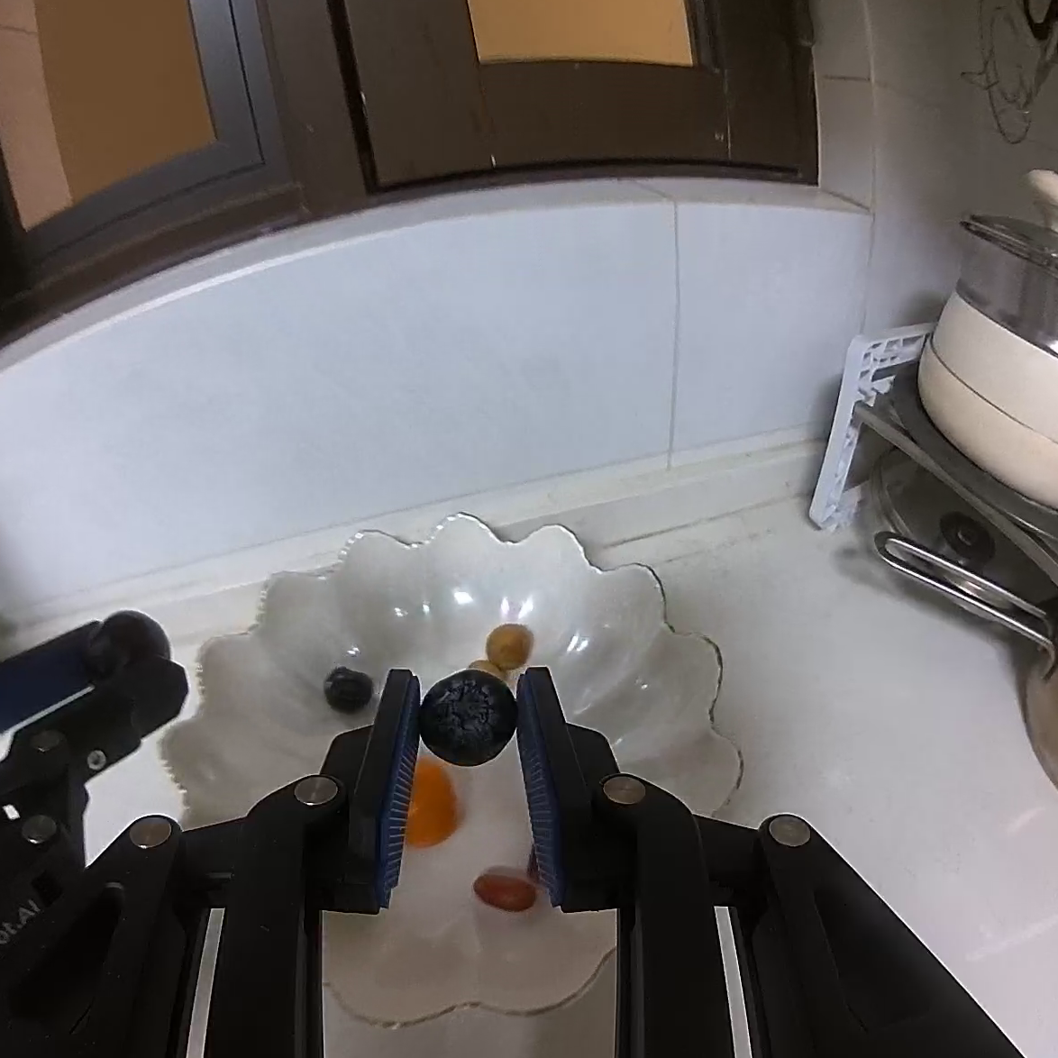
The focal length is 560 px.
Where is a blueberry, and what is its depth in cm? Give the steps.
Position in the image: (466, 714)
Endpoints: (428, 691), (507, 743)
Span in the image = √((507 - 428)² + (743 - 691)²) = 95 px
True span ≈ 2.1 cm
Depth = focal length × true span / span in the image = 560 × 2.1 / 95 = 12.4 cm
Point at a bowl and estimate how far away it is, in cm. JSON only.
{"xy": [421, 608], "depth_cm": 35.0}
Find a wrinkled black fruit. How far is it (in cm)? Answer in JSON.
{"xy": [125, 637], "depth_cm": 13.0}
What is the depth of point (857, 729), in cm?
26.2
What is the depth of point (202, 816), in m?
0.232
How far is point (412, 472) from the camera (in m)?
0.363
